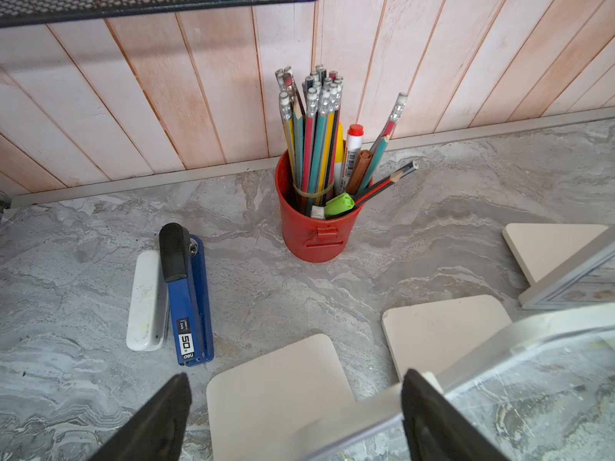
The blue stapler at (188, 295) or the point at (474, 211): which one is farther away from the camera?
The point at (474, 211).

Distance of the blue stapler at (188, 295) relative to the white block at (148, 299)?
4.6 centimetres.

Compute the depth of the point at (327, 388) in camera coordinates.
28.1 centimetres.

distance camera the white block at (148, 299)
27.2 centimetres.

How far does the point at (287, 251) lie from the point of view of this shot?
34.0 centimetres.

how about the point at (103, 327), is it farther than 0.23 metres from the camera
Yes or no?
Yes.

